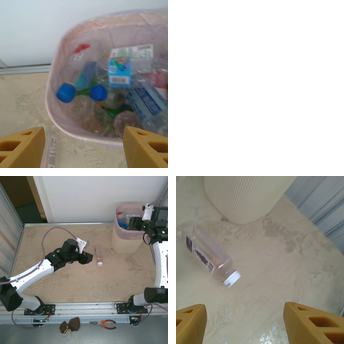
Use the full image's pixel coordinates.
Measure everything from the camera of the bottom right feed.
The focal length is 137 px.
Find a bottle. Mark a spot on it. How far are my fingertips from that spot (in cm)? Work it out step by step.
Where the fingertips would meet: pixel (244, 308), depth ~ 9.4 cm
Bottle: pixel (209, 257), depth ~ 28.2 cm
Ahead = object depth - fingertip depth = 28.2 - 9.4 = 18.8 cm
Right of the fingertips ~ -7.0 cm
Down from the fingertips ~ -3.9 cm
Distance = sqrt(ahead**2 + right**2 + down**2) = sqrt(18.8**2 + (-7.0)**2 + (-3.9)**2) = 20.4 cm
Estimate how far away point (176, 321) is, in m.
0.071
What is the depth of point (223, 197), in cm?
35.3
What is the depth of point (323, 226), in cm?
59.7
